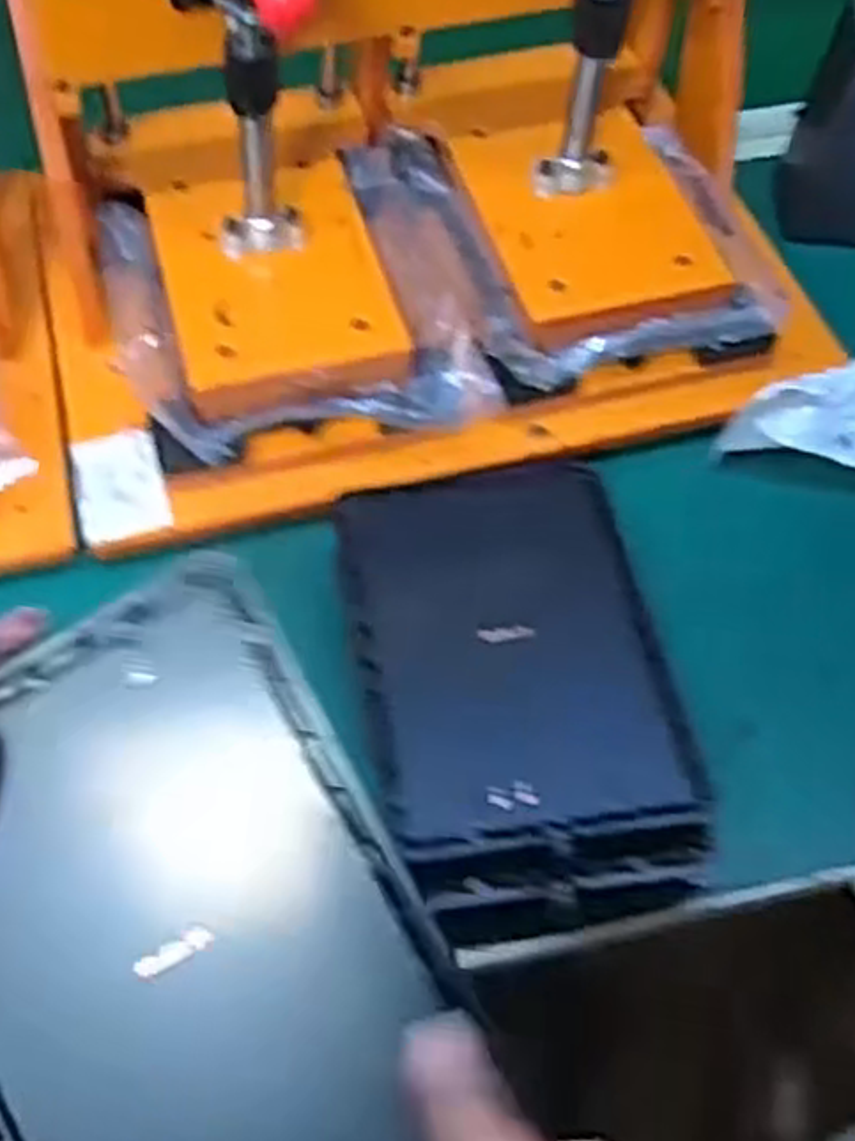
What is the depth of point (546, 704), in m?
0.47
